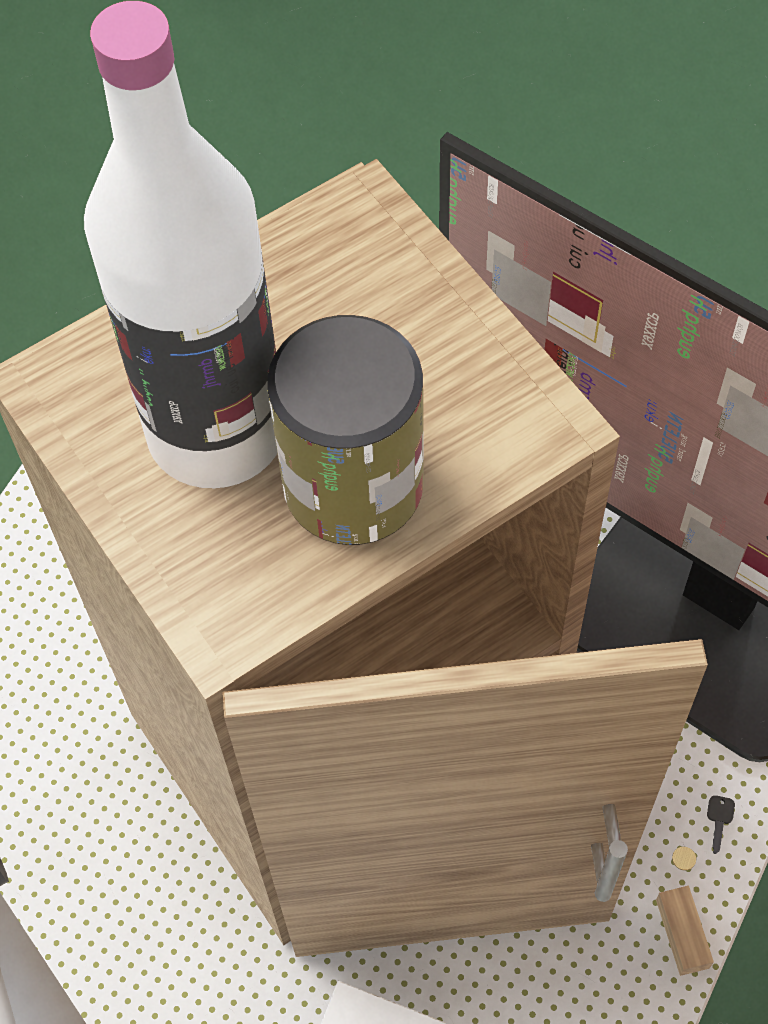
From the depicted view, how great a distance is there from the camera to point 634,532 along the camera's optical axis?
145.8 cm

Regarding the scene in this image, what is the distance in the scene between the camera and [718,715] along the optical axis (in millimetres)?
1380

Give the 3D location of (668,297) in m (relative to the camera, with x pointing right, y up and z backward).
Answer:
(0.183, 0.138, -1.096)

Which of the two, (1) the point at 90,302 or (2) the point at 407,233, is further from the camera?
(1) the point at 90,302

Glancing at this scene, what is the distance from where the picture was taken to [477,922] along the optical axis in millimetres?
1270

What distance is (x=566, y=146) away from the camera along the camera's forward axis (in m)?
2.458

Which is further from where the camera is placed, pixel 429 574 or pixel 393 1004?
pixel 393 1004

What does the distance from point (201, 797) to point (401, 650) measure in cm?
20.4

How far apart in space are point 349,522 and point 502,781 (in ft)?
0.693

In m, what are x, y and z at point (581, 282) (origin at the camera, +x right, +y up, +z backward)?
(0.133, 0.154, -1.146)

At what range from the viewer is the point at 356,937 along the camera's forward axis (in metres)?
1.271

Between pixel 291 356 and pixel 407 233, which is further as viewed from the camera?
pixel 407 233

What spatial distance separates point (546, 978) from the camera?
1.296 meters

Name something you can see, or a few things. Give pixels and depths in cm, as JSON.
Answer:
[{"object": "coin", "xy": [684, 858], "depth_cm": 133.4}, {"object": "block", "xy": [684, 930], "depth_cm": 128.9}]

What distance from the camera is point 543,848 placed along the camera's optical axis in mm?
1113

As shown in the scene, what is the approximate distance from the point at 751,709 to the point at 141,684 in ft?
1.706

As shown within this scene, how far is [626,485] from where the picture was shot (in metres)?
1.323

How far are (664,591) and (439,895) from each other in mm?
371
